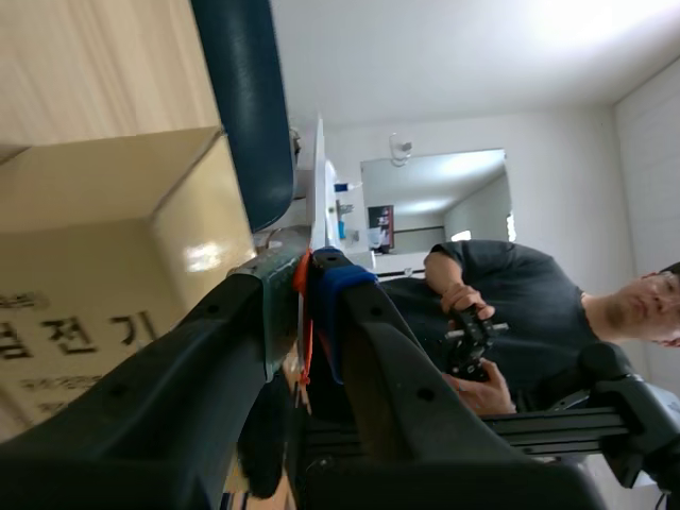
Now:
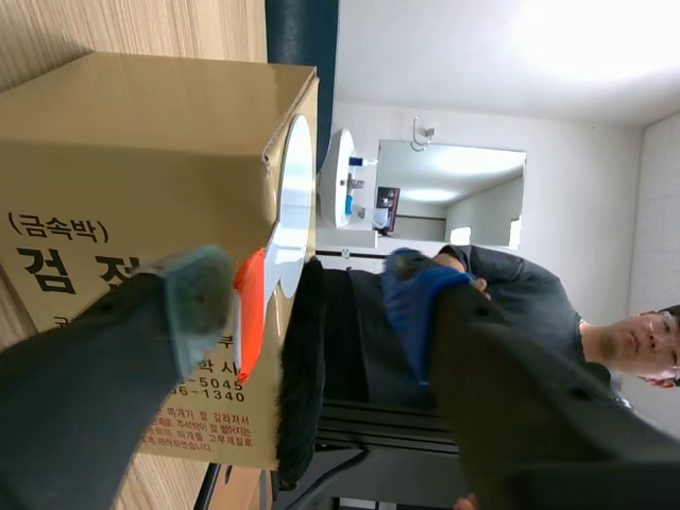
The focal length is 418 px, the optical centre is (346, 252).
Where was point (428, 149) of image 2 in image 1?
[409, 162]
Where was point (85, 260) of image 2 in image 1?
[33, 327]
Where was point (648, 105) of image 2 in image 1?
[612, 82]
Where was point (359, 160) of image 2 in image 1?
[344, 186]
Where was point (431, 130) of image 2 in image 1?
[408, 144]
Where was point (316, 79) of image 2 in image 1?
[222, 136]
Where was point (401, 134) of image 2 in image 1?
[380, 153]
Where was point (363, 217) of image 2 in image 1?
[358, 239]
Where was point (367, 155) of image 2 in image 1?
[350, 179]
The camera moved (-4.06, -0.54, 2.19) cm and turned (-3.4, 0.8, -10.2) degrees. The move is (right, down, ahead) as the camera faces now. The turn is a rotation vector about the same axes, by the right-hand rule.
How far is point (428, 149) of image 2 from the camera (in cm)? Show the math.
Same point in image 1: (409, 162)
Lens distortion: small
Without the rotation = (409, 162) rotated by (3.4, -0.8, 10.2) degrees = (421, 148)
Disparity in x = 421 - 428 = -7 px, too small to triangulate
Depth by eye ~ 270.7 cm
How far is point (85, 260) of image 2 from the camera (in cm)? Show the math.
Same point in image 1: (33, 327)
Lens distortion: small
Without the rotation = (33, 327) rotated by (3.4, -0.8, 10.2) degrees = (19, 245)
Disparity in x = 19 - 85 = -66 px
Pixels from centre = 19 - 346 = -327 px
Depth = (focal length * move right - pixels from centre * move ahead) / disparity = (418 * (-4.06) - (-327) * 2.19) / (-66) = (-1697.08 - (-716.13)) / (-66) = -980.95 / (-66) = 14.9 cm
